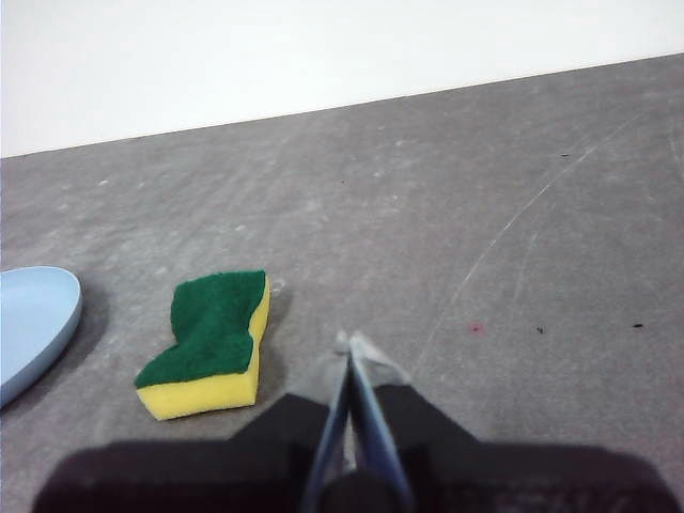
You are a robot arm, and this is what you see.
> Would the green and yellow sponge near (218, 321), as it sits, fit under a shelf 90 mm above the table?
yes
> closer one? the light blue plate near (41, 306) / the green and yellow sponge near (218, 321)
That would be the green and yellow sponge.
